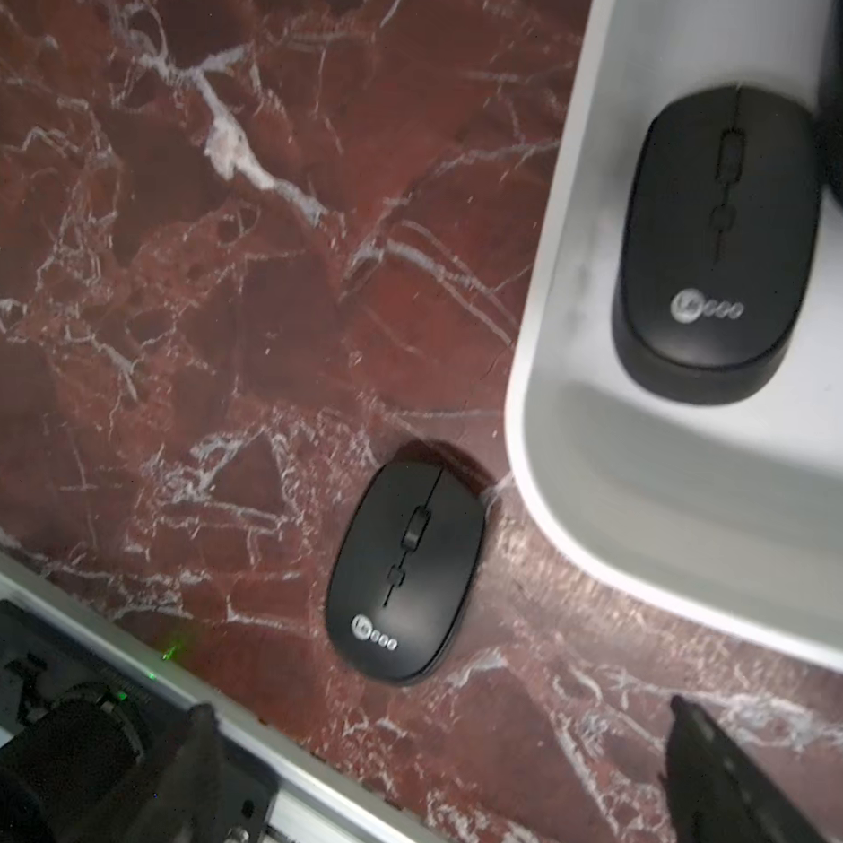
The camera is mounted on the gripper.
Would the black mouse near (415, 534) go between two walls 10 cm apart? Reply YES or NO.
YES.
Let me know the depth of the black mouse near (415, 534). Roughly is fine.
24 cm.
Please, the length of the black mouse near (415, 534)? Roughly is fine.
9 cm.
